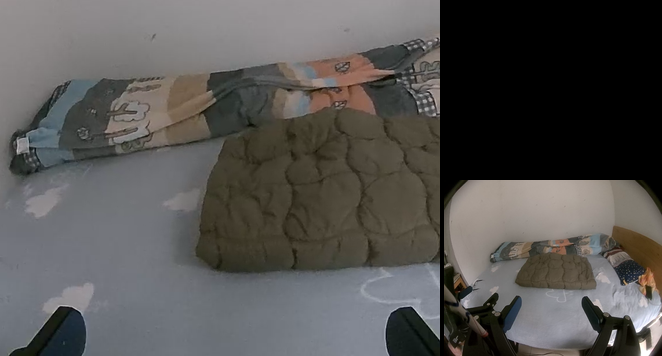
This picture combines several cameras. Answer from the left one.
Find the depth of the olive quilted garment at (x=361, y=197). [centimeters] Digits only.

45.8

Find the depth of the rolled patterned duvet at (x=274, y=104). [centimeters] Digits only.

90.3

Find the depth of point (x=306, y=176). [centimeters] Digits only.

51.9

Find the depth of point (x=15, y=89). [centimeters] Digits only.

101.7

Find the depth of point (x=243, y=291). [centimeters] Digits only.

47.4

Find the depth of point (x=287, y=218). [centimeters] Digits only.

48.0

